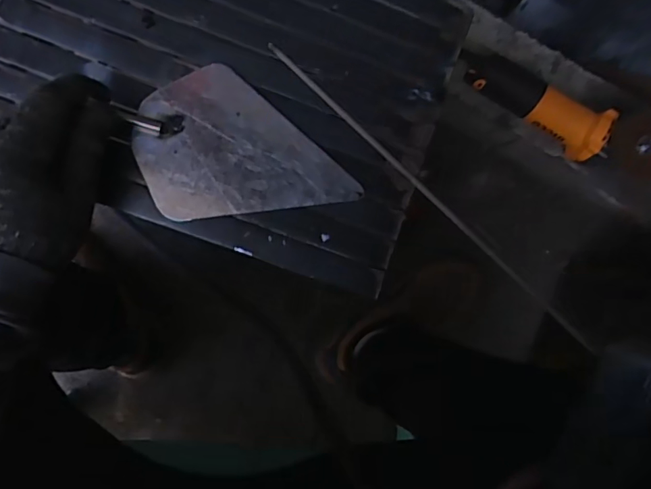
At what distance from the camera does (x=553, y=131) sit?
69.5 cm

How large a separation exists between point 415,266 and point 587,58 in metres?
0.456

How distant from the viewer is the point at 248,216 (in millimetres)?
390

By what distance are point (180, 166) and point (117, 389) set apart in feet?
1.637

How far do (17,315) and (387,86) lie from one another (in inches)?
12.18

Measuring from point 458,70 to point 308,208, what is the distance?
0.442 m

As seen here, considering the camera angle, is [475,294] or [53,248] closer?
[53,248]

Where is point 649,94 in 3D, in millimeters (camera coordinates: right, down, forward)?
(529, -244, 816)

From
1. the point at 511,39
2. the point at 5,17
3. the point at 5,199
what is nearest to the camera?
the point at 5,199

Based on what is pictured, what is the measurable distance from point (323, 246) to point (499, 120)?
0.471 m

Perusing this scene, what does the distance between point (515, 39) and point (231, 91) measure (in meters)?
0.521

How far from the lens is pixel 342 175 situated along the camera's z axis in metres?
0.393

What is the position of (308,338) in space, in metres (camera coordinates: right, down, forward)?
(-0.026, 0.142, 0.759)

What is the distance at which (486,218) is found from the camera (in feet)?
2.768

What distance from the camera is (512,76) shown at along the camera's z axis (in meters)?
0.695

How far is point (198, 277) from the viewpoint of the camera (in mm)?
753

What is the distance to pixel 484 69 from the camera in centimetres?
70.2

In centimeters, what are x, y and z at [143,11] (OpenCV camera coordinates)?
(-14.0, -17.9, 38.4)

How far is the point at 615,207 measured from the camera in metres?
0.760

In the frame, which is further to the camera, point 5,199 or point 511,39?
point 511,39

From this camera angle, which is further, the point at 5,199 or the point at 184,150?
the point at 184,150

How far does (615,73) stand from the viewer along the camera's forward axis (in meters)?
0.824

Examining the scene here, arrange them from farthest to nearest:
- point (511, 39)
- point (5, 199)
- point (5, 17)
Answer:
point (511, 39) → point (5, 17) → point (5, 199)
